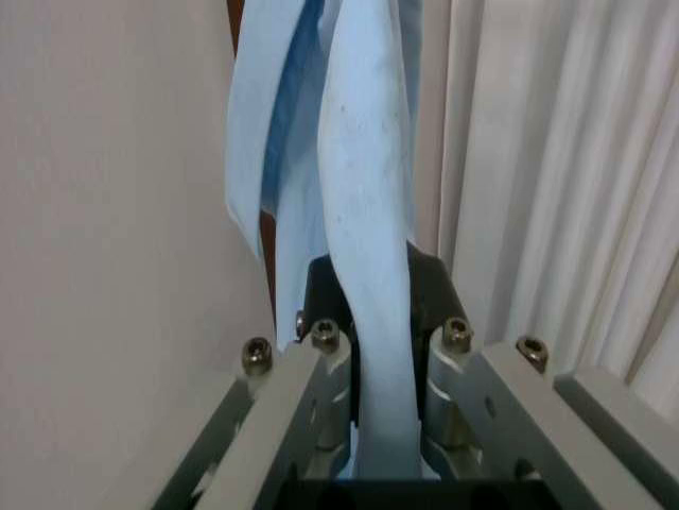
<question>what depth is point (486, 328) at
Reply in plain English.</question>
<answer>Looking through the camera, point (486, 328) is about 61.9 cm away.</answer>
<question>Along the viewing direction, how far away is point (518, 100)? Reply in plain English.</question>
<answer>From the viewpoint of this photo, point (518, 100) is 50.0 cm away.</answer>
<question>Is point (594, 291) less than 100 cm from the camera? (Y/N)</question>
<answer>Y.</answer>
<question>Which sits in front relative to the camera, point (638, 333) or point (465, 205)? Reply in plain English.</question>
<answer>The nearer to the camera, of point (638, 333) and point (465, 205), is point (638, 333).</answer>
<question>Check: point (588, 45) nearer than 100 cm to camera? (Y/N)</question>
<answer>Y.</answer>
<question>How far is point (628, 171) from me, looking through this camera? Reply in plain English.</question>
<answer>Relative to the camera, point (628, 171) sits at a depth of 42.5 cm.</answer>
